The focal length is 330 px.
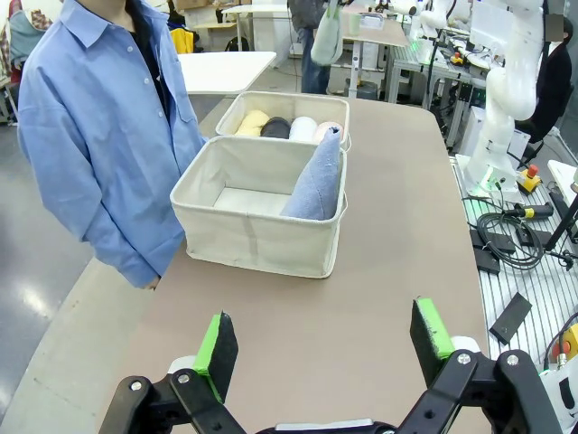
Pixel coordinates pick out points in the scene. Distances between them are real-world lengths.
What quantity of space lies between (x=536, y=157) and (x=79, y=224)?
3.579 meters

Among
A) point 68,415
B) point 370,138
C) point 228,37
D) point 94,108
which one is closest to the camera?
point 94,108

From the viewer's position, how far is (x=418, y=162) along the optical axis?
0.838 m

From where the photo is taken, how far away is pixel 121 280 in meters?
1.591

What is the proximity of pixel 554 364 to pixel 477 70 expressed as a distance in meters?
2.276

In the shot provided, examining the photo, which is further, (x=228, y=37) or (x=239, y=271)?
(x=228, y=37)

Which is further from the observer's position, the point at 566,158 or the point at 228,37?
the point at 228,37

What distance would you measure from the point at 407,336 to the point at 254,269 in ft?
0.961

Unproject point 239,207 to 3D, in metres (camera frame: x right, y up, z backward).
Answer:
(-0.103, 0.030, -0.698)

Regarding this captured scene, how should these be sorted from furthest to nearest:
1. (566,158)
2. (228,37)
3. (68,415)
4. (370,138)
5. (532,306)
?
(228,37) > (566,158) > (68,415) > (370,138) > (532,306)

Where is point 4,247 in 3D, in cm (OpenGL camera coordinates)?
(-211.1, -19.3, -177.7)

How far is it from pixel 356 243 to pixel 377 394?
0.296 meters

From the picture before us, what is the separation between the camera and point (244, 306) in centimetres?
53.3

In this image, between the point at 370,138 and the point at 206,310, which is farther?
the point at 370,138

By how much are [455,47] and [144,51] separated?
271.1cm

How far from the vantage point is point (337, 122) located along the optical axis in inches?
32.34

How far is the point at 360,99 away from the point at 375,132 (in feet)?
0.784

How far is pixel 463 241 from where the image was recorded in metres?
0.632

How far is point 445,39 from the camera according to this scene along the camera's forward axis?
2626 millimetres

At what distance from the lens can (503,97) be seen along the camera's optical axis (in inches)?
28.47

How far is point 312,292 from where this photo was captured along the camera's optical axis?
55.4 centimetres

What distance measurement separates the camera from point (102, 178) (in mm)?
600

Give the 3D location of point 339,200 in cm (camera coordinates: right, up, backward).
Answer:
(8.1, 3.3, -51.0)
